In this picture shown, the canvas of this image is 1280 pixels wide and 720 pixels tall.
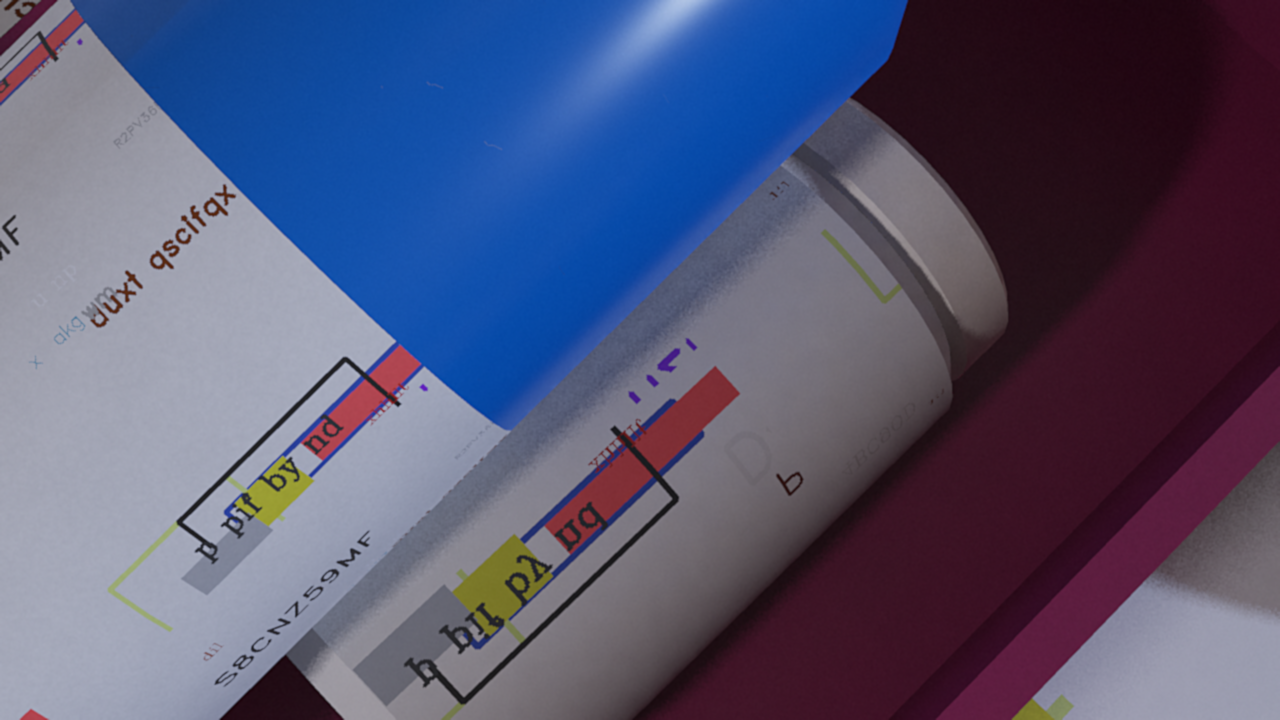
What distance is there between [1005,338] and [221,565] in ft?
0.642

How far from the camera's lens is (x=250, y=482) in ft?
0.759

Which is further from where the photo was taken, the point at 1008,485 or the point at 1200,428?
the point at 1008,485

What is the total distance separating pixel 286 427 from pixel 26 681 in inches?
1.79

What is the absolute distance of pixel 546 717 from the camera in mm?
297

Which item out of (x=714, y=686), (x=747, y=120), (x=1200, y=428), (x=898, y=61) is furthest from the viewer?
(x=898, y=61)

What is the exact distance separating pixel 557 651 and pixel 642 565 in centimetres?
2.0

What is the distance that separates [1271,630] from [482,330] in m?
0.203

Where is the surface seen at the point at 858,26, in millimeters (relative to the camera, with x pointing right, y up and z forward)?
(29, 45, 246)

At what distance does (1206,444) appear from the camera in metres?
0.252

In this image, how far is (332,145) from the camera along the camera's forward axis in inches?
8.79

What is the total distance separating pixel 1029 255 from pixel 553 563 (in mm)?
142

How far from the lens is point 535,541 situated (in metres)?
0.293

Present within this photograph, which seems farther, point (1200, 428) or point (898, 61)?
point (898, 61)

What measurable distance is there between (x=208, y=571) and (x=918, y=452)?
0.581 feet

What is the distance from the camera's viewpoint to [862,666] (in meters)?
0.360

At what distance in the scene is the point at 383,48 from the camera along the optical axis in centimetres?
22.3

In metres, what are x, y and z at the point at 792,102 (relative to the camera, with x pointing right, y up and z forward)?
(0.021, 0.035, 0.248)

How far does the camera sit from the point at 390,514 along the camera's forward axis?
251 mm

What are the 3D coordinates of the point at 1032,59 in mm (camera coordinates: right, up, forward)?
(85, 65, 396)

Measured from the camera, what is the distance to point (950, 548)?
36.6cm

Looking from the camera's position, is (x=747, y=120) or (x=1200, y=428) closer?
(x=747, y=120)

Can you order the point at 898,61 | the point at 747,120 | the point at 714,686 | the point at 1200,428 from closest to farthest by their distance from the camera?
1. the point at 747,120
2. the point at 1200,428
3. the point at 714,686
4. the point at 898,61
